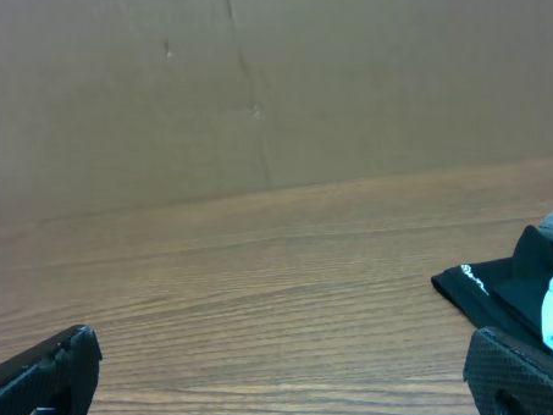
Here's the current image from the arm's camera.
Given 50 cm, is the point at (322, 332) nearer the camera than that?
yes
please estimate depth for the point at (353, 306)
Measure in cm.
37.1 cm
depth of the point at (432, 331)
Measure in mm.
326 mm
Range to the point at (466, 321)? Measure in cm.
32.8 cm
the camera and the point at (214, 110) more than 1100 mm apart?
no
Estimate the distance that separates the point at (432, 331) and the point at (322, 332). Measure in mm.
92 mm
